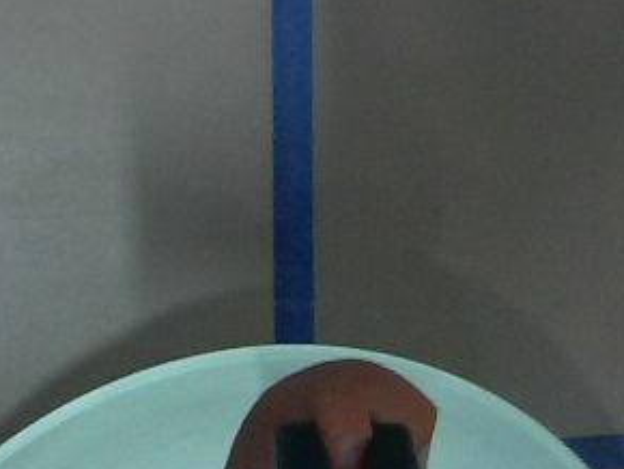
[request] Is pixel (x=194, y=463) nearer than 4 inches to the camera or not? Write 1 for yes and 0 for no.
[reply] 0
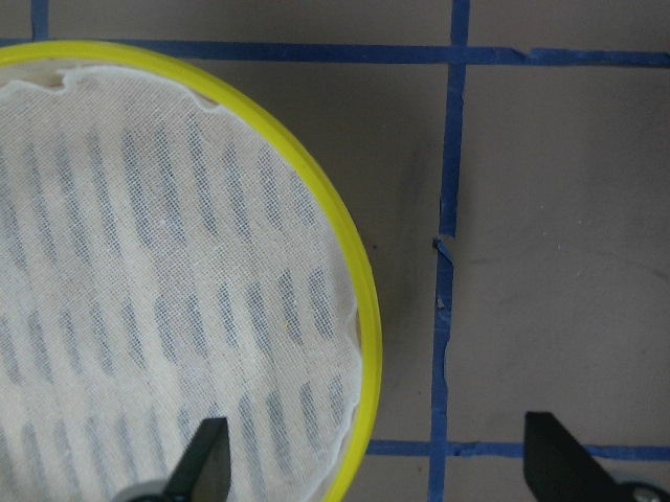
[request] Is pixel (x=46, y=485) nearer than 20 inches to the camera or not? Write 1 for yes and 0 for no.
[reply] 1
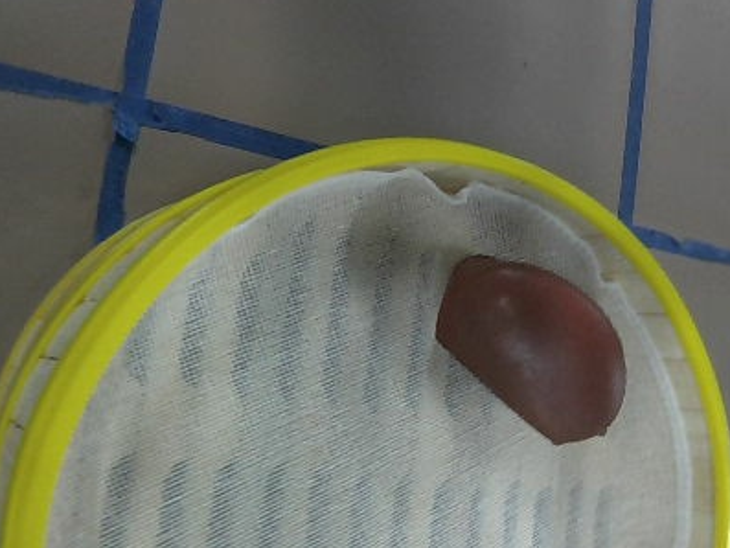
[request] Is pixel (x=304, y=519) nearer than 21 inches to the camera or not? Write 1 for yes and 0 for no.
[reply] 1
